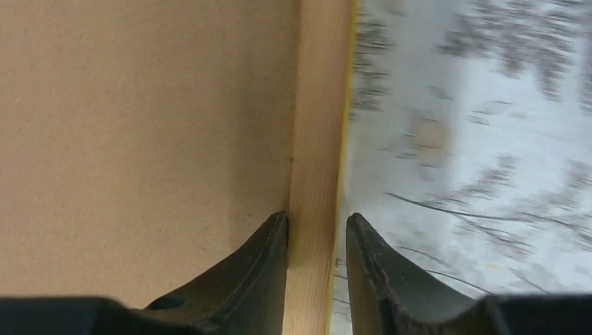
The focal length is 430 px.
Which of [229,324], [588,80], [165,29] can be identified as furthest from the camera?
[165,29]

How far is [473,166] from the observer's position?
144 mm

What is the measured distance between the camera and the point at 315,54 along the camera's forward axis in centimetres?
14.3

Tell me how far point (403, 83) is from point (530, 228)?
2.64 inches

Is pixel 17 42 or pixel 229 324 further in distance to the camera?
pixel 17 42

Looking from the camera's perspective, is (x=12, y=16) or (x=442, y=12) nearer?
(x=442, y=12)

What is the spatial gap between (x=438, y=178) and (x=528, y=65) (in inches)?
1.82

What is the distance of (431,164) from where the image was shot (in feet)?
0.483

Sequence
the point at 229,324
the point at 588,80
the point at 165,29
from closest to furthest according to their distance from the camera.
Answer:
the point at 229,324
the point at 588,80
the point at 165,29

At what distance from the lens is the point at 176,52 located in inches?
6.06

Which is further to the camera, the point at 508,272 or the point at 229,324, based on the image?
the point at 508,272

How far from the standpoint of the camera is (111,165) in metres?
0.169

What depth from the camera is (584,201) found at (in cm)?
14.0

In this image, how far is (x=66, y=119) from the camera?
0.168m

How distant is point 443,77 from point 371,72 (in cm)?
2.4

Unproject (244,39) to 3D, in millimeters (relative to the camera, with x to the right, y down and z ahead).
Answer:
(-17, -44, 149)

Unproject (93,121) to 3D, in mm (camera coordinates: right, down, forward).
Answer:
(-76, -17, 166)

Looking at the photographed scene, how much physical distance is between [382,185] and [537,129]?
0.178 feet

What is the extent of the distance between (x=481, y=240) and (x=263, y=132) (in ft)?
0.283

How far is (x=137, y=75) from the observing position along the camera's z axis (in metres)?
0.159

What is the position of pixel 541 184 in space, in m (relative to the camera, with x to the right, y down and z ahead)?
(0.083, 0.006, 0.141)

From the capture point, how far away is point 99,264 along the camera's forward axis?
0.180 m
